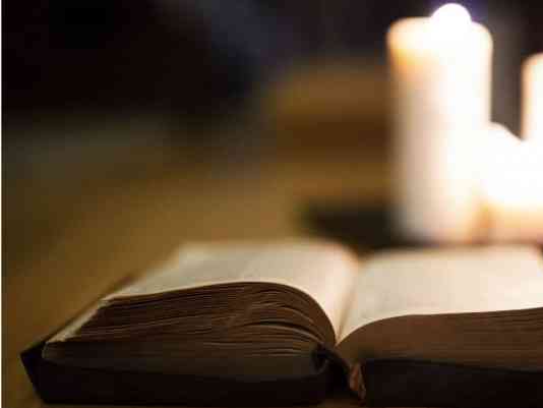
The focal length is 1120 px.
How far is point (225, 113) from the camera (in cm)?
82.2
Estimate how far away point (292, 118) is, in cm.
83.2
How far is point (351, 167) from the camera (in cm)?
85.2
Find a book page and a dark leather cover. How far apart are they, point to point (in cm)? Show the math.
Book page: pixel (457, 283), depth ≈ 57.5 cm
Dark leather cover: pixel (168, 387), depth ≈ 52.6 cm
Gap in the image plane ≈ 14.5 cm
Depth gap = 57.5 − 52.6 = 4.9 cm
Distance = √(gap in the image plane² + depth gap²) = √(14.5² + 4.9²) = 15.3 cm
